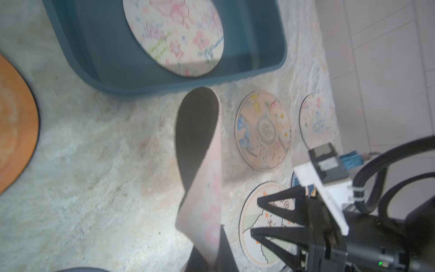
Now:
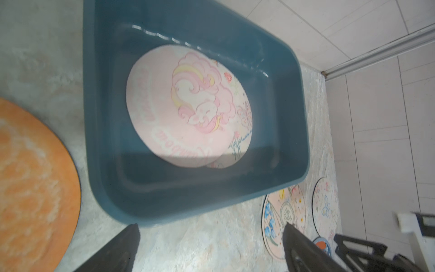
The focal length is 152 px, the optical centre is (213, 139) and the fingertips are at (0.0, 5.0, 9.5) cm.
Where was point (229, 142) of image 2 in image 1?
[199, 49]
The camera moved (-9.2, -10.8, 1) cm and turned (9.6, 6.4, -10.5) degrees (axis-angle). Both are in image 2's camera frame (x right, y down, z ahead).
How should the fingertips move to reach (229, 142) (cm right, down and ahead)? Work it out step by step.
Match in image 1: (199, 49)
Lens distortion: small, but non-square pixels can throw off triangulation
Depth ~ 26.5 cm
Right of the camera = (x - centre x) * depth / focal length = (229 - 213) * 26.5 / 152 = 2.8 cm
Down from the camera = (y - centre y) * depth / focal length = (142 - 139) * 26.5 / 152 = 0.5 cm
Offset = (right, down, depth) - fingertips = (2.8, 0.5, 26.5) - (0.0, 5.0, 9.5) = (2.8, -4.5, 17.0) cm
Would the fingertips close on that exact spot? no
